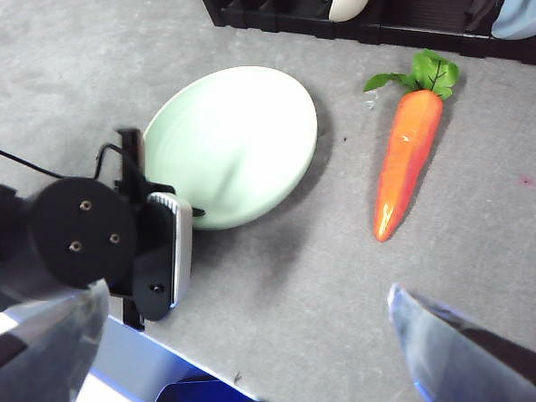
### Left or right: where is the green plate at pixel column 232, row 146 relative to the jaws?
Left.

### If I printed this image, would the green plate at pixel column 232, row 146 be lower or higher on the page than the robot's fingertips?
Higher.

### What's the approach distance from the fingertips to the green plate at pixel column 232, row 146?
0.331 m.

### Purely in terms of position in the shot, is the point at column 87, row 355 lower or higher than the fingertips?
Lower.

